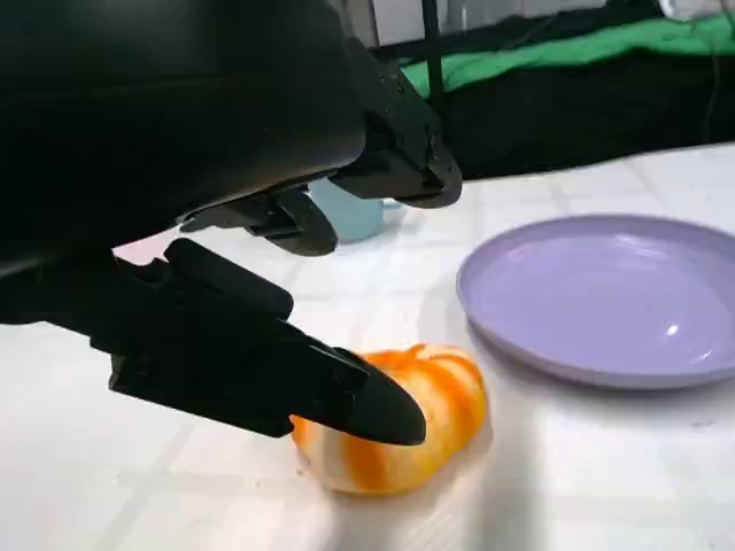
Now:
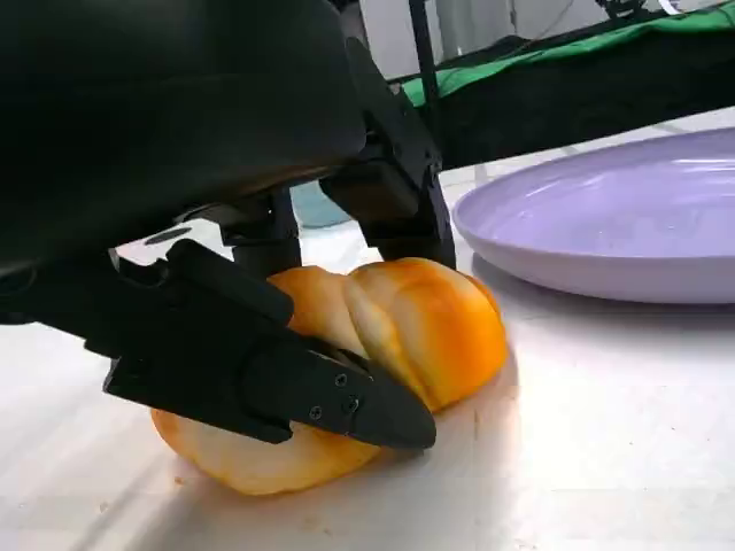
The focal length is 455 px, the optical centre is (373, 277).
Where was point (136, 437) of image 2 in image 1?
[252, 440]
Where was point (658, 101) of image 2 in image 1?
[640, 118]
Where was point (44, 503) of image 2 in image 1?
[213, 481]
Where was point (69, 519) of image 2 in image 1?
[234, 492]
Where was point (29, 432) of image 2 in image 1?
[173, 428]
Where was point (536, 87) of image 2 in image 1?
[534, 93]
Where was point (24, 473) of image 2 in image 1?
[188, 459]
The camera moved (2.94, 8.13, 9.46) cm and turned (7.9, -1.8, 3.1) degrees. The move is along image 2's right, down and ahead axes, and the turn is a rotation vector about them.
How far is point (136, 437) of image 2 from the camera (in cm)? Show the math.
In image 1: (252, 440)
Lens distortion: small
With the camera's turn undone = (252, 440) rotated by (-7.9, 1.8, -3.1) degrees = (271, 520)
Disparity in x = 271 - 136 = 135 px
Pixels from centre = 271 - 373 = -102 px
Depth = (focal length × move right - pixels from centre × move ahead) / disparity = (455 × 2.94 - (-102) × 9.46) / 135 = (1337.7 - (-964.92)) / 135 = 2302.62 / 135 = 17.1 cm
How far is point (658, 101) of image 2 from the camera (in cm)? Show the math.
In image 1: (640, 118)
Lens distortion: small
With the camera's turn undone = (640, 118) rotated by (-7.9, 1.8, -3.1) degrees = (641, 169)
Disparity in y = 169 - 101 = 68 px
Pixels from centre = 169 - 277 = -108 px
Depth = (focal length × move down - pixels from centre × move ahead) / disparity = (455 × 8.13 - (-108) × 9.46) / 68 = (3699.15 - (-1021.68)) / 68 = 4720.83 / 68 = 69.4 cm
